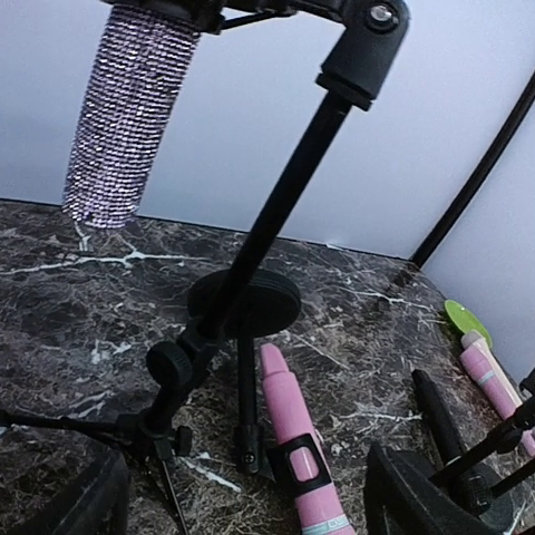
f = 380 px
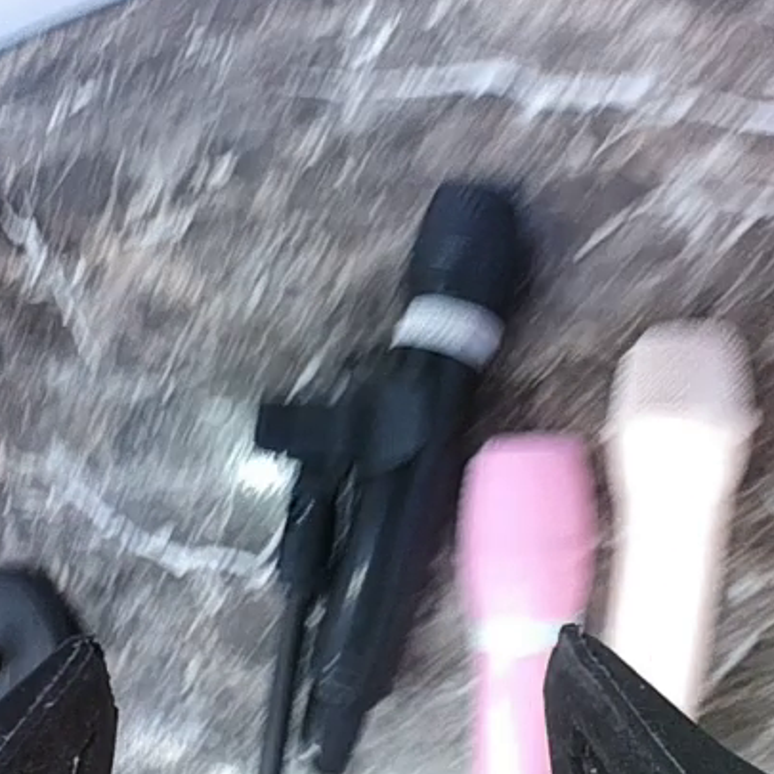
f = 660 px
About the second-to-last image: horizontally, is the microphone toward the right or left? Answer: left
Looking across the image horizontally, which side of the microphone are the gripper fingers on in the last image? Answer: left
